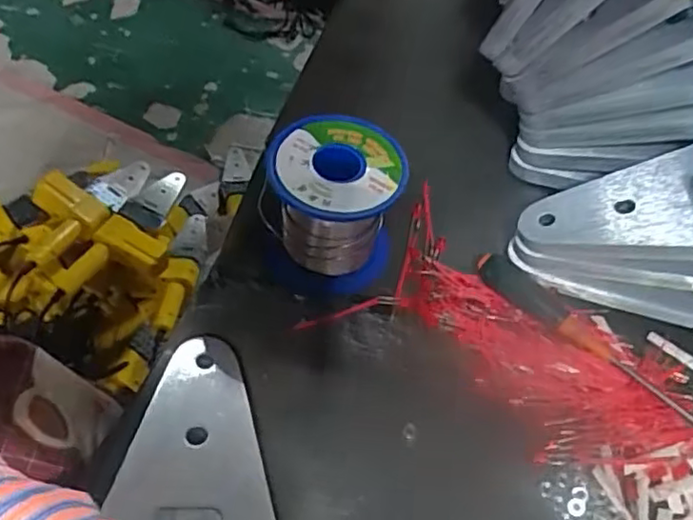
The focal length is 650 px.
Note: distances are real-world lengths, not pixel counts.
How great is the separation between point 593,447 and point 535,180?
6.55 inches

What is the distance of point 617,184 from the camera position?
33.2 cm

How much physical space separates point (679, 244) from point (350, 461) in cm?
17.9

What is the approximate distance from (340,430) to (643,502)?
13.5cm

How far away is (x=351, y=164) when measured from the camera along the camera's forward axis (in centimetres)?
30.6

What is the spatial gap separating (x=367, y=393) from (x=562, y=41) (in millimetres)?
200

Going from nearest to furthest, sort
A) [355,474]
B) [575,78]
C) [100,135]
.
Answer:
[355,474]
[575,78]
[100,135]

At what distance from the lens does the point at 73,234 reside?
0.998m

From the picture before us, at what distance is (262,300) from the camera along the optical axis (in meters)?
0.328

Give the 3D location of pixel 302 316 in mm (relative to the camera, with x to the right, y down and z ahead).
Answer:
(-22, 28, 322)

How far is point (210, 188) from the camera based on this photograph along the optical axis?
1374mm

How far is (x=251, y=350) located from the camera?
1.002ft

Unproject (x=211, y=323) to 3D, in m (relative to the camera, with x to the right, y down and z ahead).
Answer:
(-0.065, 0.031, 0.313)

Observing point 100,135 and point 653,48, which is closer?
point 653,48

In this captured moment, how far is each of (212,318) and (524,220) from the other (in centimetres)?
16.7

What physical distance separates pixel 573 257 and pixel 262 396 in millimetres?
167

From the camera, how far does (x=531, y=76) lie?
1.138 ft

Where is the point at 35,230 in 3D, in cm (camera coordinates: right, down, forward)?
(-48.7, -4.5, 100.8)

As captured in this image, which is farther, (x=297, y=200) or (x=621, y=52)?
(x=621, y=52)

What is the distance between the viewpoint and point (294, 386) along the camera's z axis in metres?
0.301

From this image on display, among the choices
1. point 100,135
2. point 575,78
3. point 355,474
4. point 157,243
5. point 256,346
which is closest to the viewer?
point 355,474

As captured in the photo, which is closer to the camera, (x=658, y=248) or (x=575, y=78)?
(x=658, y=248)

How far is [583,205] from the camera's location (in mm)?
328
